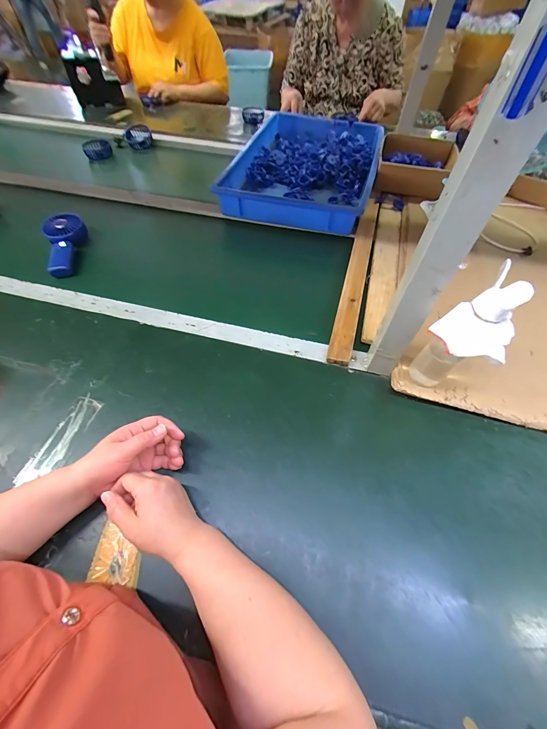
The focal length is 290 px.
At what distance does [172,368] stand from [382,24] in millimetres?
1457

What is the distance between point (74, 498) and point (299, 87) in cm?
174.9

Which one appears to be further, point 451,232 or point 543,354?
point 543,354

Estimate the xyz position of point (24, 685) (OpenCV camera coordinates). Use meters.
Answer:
(-0.145, 0.187, 0.169)

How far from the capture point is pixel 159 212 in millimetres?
829

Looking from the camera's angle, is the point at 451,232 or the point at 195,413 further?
the point at 195,413

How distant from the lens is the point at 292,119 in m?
1.03

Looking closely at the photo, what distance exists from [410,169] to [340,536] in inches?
35.23

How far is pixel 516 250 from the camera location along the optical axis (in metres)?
0.64

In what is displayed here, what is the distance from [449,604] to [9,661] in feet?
1.28

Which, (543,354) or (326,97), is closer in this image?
(543,354)

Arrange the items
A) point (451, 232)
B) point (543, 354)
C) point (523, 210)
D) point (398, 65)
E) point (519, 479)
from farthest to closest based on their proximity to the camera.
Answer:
point (398, 65) → point (523, 210) → point (543, 354) → point (519, 479) → point (451, 232)

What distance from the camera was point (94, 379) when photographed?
0.49 m

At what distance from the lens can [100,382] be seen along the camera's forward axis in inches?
18.91

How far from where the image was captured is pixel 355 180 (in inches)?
33.19

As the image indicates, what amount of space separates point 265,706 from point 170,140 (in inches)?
56.27

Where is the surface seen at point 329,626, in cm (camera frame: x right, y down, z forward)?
(6.0, 28.0, 30.9)

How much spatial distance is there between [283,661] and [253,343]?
416mm

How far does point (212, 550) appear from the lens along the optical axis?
30.2 cm

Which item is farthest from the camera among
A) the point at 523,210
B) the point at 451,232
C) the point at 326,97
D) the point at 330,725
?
the point at 326,97

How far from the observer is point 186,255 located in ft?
3.00

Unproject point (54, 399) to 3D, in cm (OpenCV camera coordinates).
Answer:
(-35.1, 5.7, 46.6)

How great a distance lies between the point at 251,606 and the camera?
268 mm
